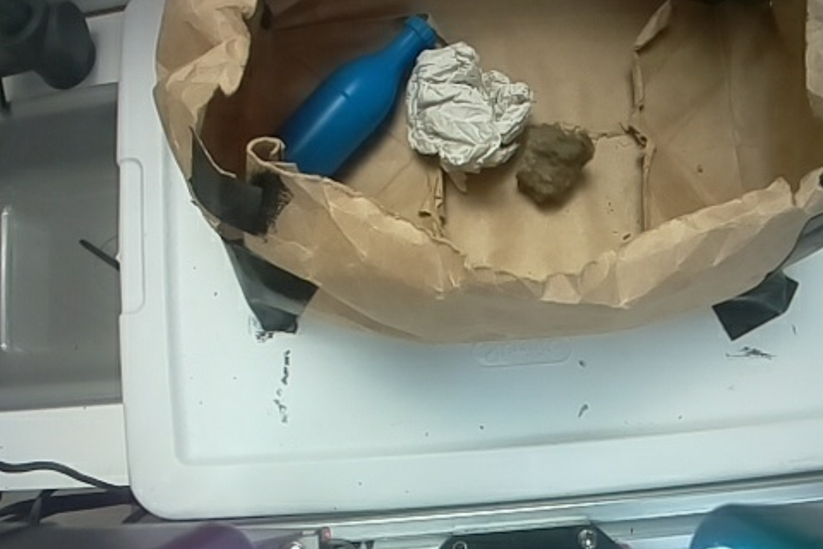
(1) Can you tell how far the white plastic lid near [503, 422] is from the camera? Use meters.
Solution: 0.283 meters
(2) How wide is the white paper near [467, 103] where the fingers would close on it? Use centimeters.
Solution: 6.0 centimeters
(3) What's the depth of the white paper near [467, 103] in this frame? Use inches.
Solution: 10.1 inches
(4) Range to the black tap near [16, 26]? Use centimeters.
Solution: 27.4 centimeters
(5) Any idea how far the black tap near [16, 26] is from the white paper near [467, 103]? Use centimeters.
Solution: 25.0 centimeters
